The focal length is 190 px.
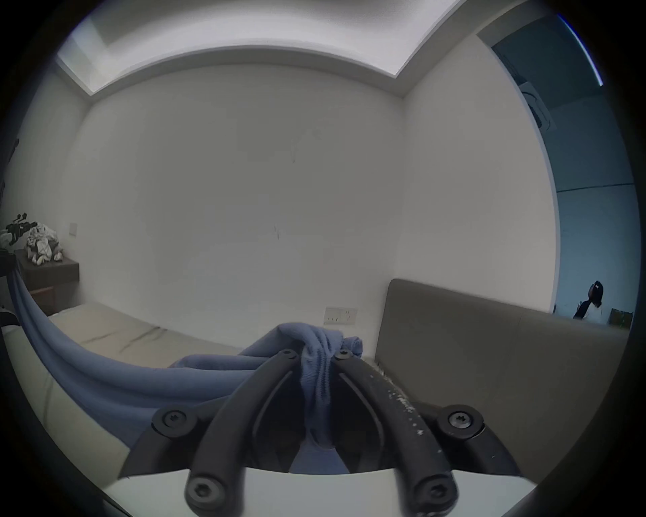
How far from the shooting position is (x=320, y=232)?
957 millimetres

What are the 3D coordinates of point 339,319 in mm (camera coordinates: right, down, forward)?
(87, 328, 995)

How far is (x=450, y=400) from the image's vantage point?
425 mm

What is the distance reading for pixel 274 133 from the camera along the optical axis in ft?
2.906

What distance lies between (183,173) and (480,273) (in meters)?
1.429

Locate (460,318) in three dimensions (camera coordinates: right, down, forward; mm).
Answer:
(445, 192, 497)

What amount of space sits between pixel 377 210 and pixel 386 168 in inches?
11.27

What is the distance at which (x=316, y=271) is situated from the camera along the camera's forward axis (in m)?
0.961

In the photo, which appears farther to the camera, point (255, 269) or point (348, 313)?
point (348, 313)

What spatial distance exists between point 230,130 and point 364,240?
0.982m

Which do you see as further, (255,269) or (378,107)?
(378,107)

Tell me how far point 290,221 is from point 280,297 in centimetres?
38.3

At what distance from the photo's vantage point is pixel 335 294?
98.4 cm

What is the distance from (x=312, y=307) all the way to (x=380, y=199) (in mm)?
703

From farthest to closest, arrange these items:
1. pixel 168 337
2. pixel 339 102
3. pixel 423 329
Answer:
pixel 339 102 → pixel 168 337 → pixel 423 329

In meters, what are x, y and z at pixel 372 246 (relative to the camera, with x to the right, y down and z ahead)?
(0.267, -0.070, 1.012)

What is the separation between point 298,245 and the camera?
93.8 centimetres

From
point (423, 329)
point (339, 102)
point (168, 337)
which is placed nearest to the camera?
point (423, 329)

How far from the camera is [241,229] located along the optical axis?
0.880 meters

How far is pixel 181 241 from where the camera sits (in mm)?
816

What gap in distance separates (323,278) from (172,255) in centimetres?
82.3

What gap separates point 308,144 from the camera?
92.5 centimetres

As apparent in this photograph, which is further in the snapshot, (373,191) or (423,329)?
(373,191)
